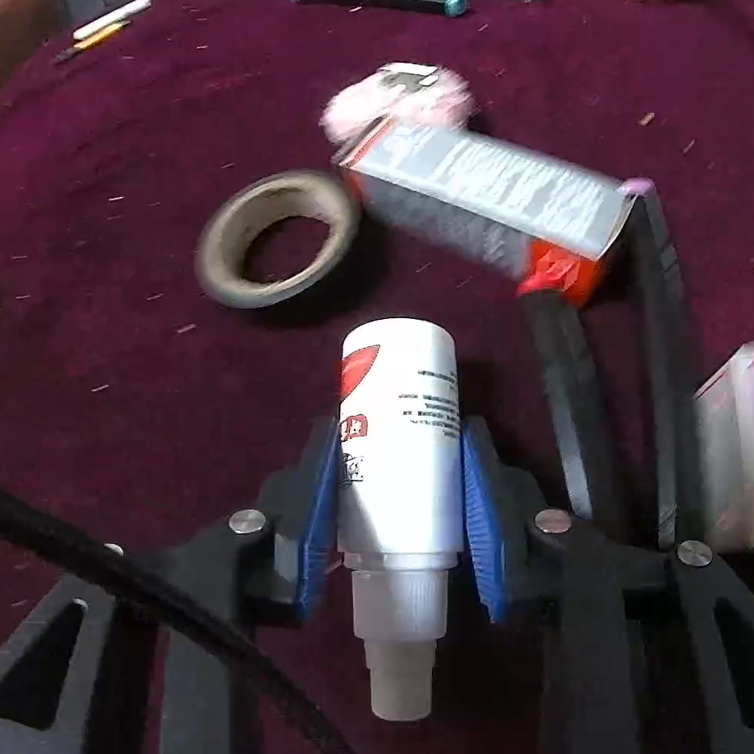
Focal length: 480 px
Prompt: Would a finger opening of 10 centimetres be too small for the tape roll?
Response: No.

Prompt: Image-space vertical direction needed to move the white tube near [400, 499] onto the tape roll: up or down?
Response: Up.

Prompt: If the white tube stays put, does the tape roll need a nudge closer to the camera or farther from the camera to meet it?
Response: Closer.

